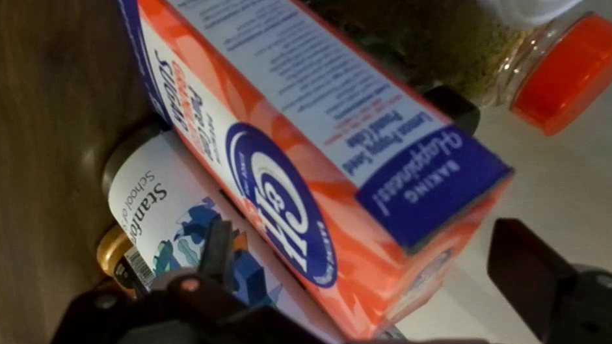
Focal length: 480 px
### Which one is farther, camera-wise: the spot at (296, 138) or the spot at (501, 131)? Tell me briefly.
The farther one is the spot at (501, 131).

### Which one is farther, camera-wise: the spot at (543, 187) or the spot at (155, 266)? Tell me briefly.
The farther one is the spot at (543, 187).

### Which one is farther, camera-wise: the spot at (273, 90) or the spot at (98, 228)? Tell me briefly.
The farther one is the spot at (98, 228).

